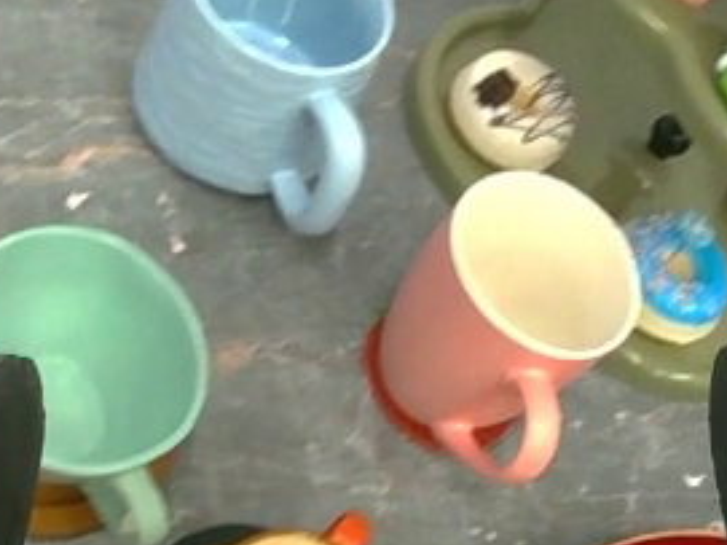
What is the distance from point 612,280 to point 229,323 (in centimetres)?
16.3

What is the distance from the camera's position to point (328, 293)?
0.53 meters

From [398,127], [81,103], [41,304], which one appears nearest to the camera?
[41,304]

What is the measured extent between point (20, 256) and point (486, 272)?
18.0cm

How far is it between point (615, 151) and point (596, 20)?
0.10 meters

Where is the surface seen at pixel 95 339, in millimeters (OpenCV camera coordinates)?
(-101, 25, 443)

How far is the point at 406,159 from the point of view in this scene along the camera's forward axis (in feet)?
1.93

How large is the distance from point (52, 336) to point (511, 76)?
0.906ft

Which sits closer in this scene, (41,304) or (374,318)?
(41,304)

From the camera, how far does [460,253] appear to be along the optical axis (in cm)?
43.0

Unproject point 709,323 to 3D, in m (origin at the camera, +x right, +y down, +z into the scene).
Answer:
(0.172, 0.025, 0.573)

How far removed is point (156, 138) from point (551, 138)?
7.92 inches

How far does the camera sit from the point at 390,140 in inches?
23.24

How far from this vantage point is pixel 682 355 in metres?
0.57

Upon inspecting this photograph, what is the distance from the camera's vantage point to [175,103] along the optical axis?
496mm

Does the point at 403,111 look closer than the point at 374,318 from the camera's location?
No

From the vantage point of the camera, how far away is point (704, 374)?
1.874ft

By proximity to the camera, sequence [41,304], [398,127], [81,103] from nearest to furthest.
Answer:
[41,304] → [81,103] → [398,127]

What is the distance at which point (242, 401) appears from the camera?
487 mm

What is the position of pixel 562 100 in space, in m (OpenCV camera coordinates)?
(0.104, -0.090, 0.603)

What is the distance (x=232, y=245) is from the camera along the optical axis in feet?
1.72

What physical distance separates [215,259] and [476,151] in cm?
15.3
